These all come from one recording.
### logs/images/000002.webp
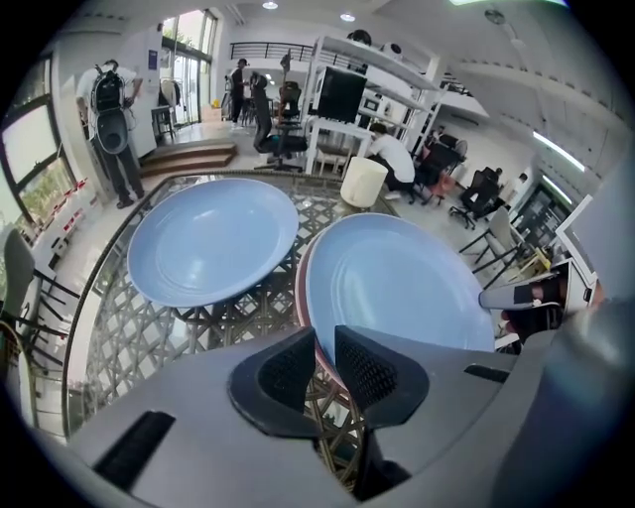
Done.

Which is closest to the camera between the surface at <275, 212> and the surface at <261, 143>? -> The surface at <275, 212> is closest.
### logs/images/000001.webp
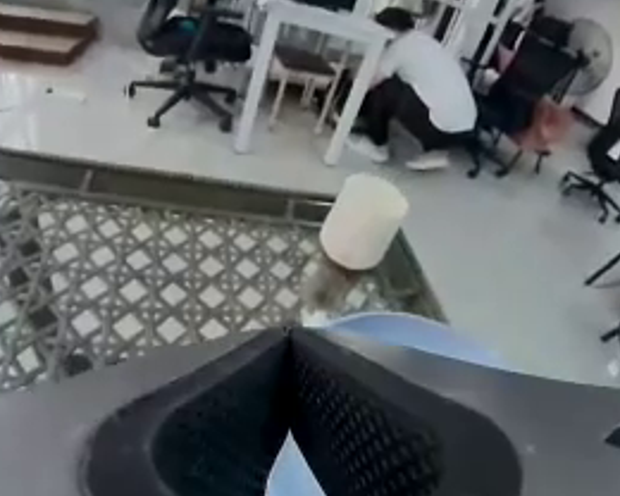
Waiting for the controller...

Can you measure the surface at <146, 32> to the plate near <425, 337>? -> Just about 168.8 centimetres.
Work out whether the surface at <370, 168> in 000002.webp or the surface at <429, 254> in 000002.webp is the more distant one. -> The surface at <370, 168> in 000002.webp is farther.
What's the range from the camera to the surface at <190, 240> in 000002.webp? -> Close to 19.2 centimetres.
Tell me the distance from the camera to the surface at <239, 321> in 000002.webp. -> 14.9 centimetres.
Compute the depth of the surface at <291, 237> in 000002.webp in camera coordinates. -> Roughly 19.1 centimetres from the viewpoint.
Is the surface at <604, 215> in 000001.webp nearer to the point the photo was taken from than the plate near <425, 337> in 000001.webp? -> no
